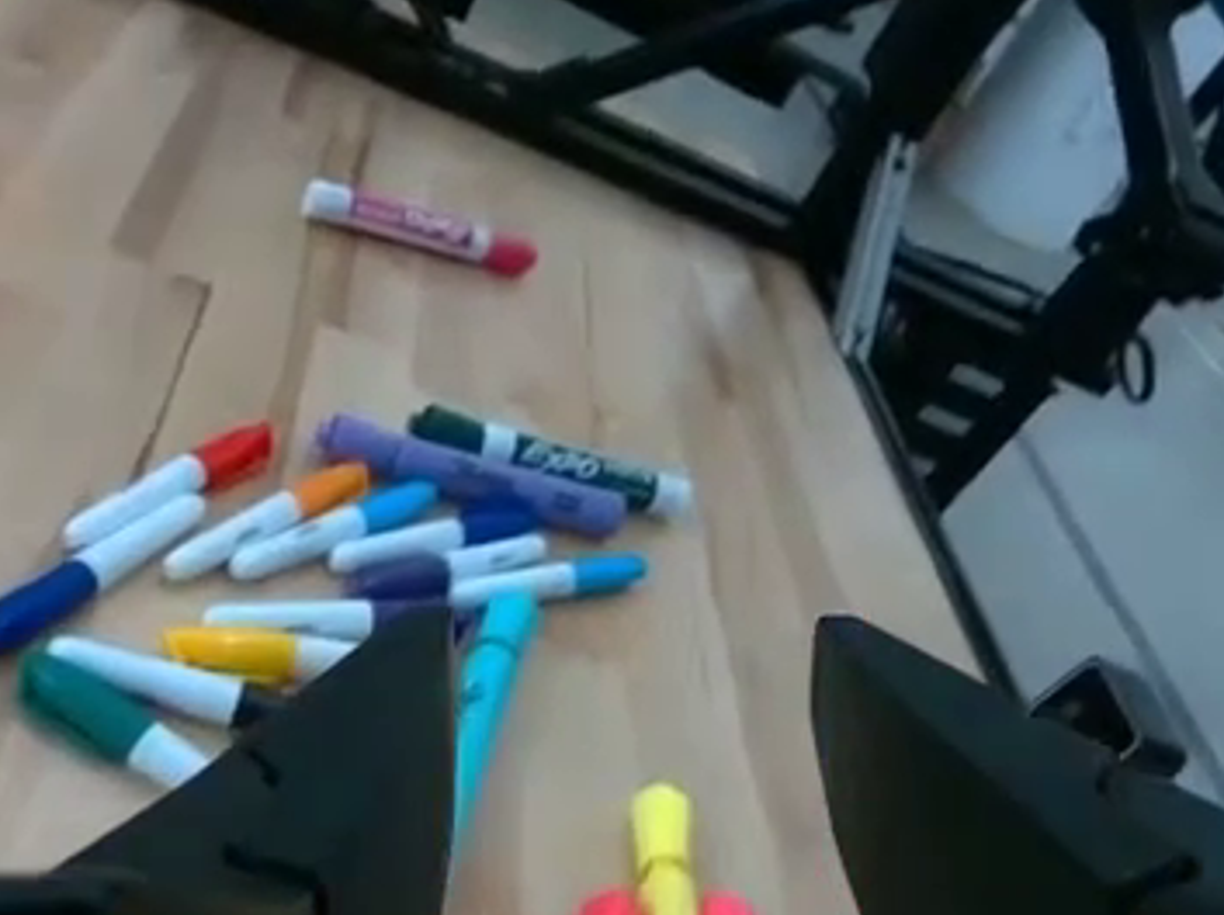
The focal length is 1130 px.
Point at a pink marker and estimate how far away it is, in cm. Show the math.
Pixel: (348, 209)
Edge pixels: (307, 195), (534, 261)
Apparent span = sqrt((534 - 307)^2 + (261 - 195)^2) = 236 px
Physical span: about 11.8 cm
Depth = focal length * physical span / apparent span = 1130 * 11.8 / 236 = 56.5 cm
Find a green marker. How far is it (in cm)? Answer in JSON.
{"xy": [657, 490], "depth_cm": 46.3}
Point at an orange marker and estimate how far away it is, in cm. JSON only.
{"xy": [334, 486], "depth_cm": 38.2}
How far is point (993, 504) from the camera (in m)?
2.65
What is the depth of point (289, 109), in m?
0.60
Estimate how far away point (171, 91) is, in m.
0.56
